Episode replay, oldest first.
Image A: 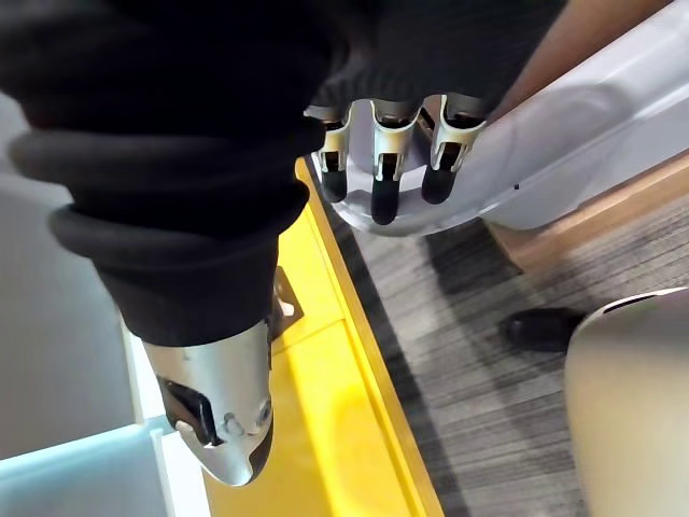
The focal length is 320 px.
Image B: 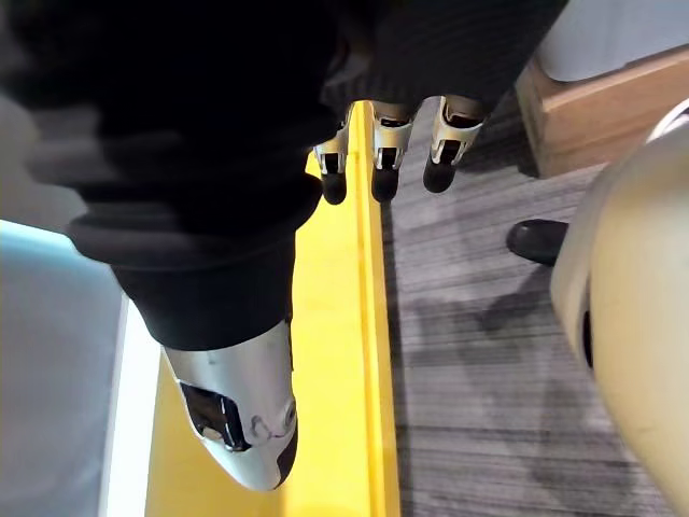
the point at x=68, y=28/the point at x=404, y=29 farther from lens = The point at x=404, y=29
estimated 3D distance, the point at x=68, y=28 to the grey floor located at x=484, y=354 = 0.612 metres
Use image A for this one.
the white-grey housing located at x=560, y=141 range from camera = 0.136 metres
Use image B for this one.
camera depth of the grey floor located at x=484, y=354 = 0.551 metres
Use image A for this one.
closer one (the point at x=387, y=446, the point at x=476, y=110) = The point at x=476, y=110
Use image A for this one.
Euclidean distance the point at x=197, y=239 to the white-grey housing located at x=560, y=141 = 0.151 metres
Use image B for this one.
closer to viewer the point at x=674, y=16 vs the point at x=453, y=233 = The point at x=674, y=16
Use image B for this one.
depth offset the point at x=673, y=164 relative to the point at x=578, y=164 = -0.374 metres
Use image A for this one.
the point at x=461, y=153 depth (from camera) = 0.124 metres
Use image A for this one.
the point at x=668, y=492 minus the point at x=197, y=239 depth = 0.057 metres
